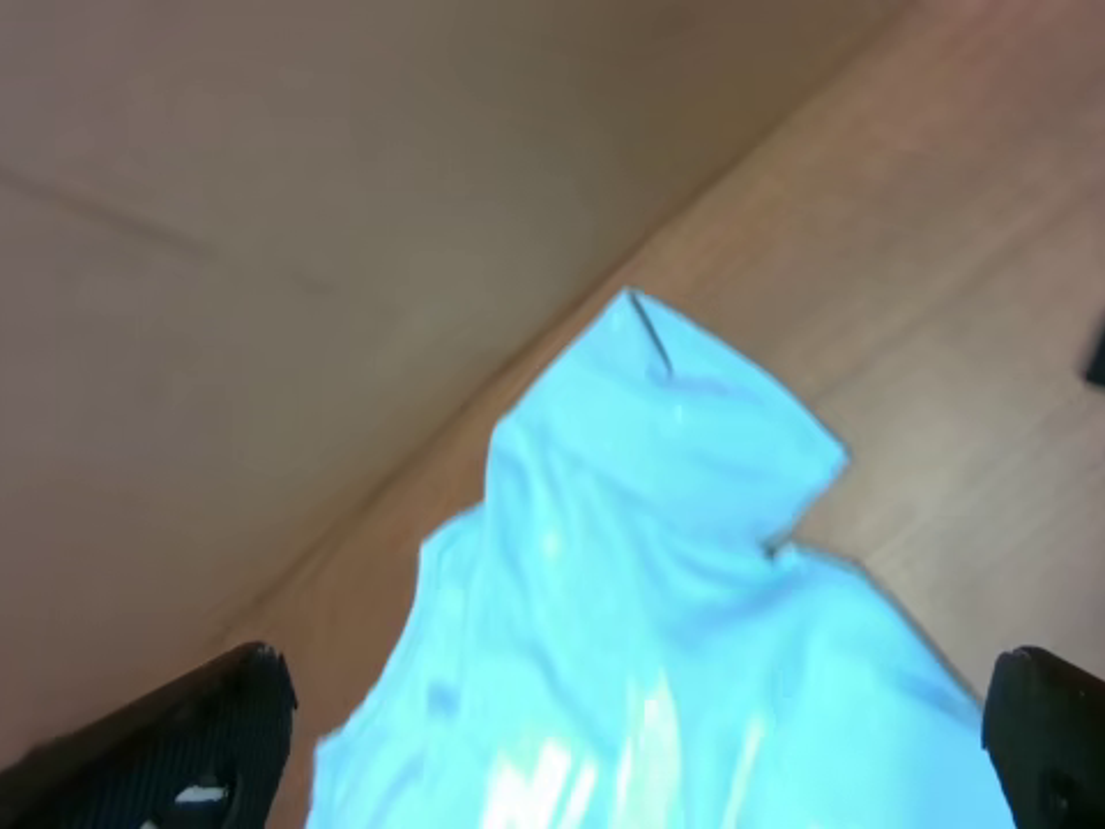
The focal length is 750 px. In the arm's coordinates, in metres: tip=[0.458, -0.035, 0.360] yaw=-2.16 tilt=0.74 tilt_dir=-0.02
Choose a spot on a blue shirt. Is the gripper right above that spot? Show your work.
Blue shirt: at (645, 507)
Where the gripper would land: (931, 579)
Error right in the picture ≈ -0.181 m
Error up in the picture ≈ 0.045 m
Picture right, in the arm's axes = (cos(yaw), sin(yaw)) = (cos(-2.16), sin(-2.16)) = (-0.556, -0.831)
Picture up, in the arm's axes = (-sin(yaw), cos(yaw)) = (0.831, -0.556)
Move = error right × picture right + error up × picture up = -0.181 × (-0.556, -0.831) + 0.045 × (0.831, -0.556) = (0.138, 0.125) m
Goal = tip + move = (0.458, -0.035) + (0.138, 0.125) = (0.596, 0.090) m
Distance to move = √(0.138² + 0.125²) = 0.186 m
Lined up (within 0.02 m)? 0.186 ≥ 0.02, so no
